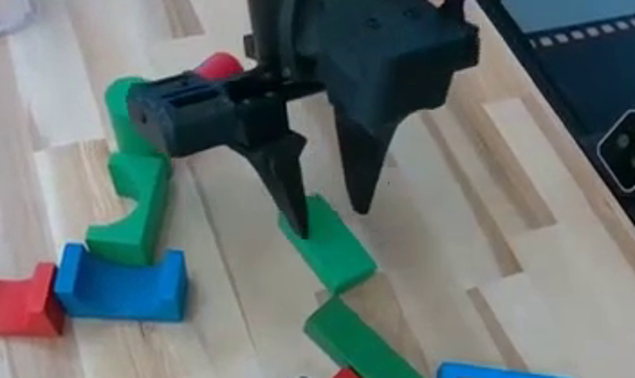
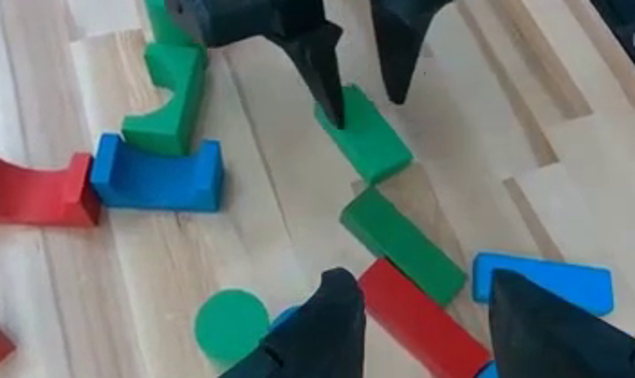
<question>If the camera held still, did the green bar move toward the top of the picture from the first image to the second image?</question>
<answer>yes</answer>
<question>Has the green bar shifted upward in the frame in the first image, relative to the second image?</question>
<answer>no</answer>
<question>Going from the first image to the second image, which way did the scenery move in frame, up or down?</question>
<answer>up</answer>
